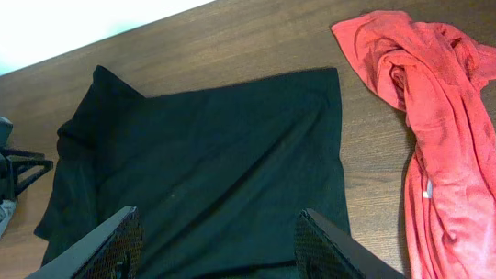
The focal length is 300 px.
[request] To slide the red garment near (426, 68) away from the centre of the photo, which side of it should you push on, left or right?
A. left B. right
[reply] A
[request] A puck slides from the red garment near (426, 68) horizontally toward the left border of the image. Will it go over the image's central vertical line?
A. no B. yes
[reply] B
